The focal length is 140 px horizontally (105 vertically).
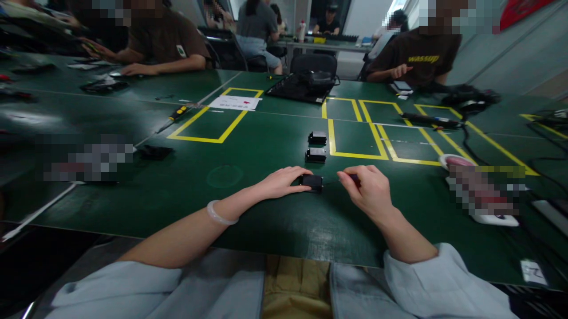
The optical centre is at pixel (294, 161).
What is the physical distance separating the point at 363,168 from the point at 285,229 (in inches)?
8.71

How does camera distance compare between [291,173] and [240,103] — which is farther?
[240,103]

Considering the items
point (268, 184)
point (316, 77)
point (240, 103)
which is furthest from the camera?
point (316, 77)

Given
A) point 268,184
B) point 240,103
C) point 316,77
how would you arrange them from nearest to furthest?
point 268,184 < point 240,103 < point 316,77

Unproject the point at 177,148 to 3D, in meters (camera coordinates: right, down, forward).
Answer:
(-0.368, -0.053, 0.443)

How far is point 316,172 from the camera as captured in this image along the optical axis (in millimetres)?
405

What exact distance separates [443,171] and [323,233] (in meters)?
0.453

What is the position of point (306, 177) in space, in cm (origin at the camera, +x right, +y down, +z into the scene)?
(2.9, 5.1, 34.2)

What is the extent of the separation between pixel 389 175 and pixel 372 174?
10.05 inches

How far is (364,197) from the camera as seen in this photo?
0.702 feet

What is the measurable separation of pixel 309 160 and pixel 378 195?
244 mm

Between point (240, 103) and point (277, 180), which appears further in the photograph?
point (240, 103)

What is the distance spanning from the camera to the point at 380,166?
0.432 meters

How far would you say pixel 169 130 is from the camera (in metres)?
0.505

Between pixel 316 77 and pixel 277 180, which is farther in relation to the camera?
pixel 316 77

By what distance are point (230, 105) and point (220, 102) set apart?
0.065 metres

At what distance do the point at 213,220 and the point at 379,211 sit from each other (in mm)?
274

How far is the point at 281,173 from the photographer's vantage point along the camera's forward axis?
32.1 centimetres

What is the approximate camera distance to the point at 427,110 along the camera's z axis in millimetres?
847

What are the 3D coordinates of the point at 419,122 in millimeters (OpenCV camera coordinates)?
(588, -242, 662)

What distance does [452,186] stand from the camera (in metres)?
0.360

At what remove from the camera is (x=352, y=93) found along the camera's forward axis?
99.5 cm

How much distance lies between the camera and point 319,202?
0.335 m
